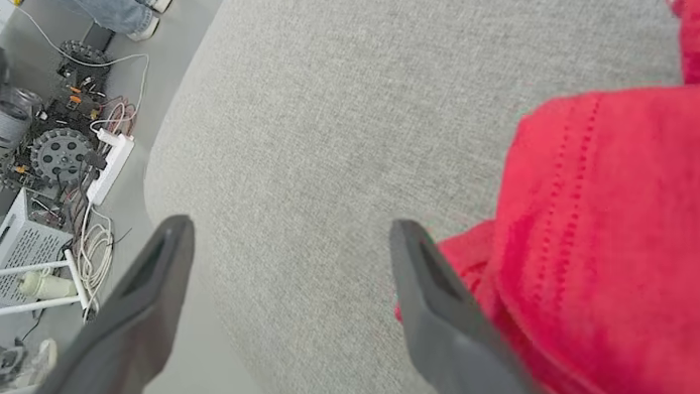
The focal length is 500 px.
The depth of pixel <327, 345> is 22.4 cm.
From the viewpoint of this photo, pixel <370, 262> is 21.7 cm away.
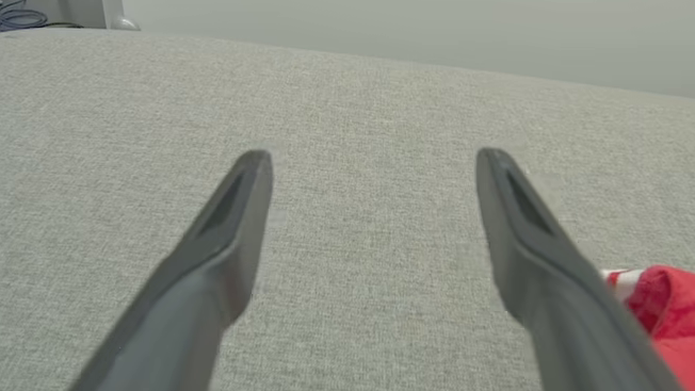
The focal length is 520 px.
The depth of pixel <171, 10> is 70.0 cm.
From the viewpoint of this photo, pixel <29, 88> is 35.9 cm away.
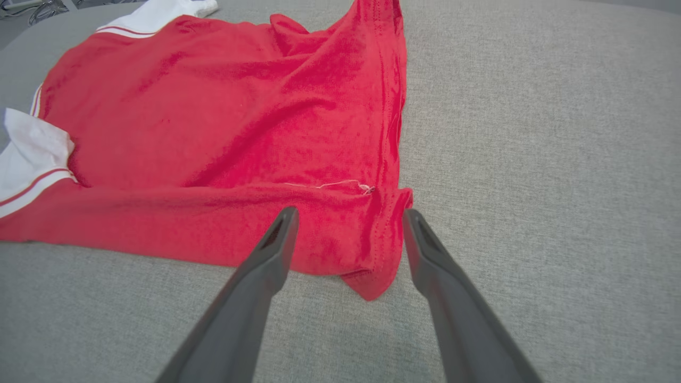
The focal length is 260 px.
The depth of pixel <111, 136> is 24.8 cm.
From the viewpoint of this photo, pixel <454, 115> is 21.0 cm away.
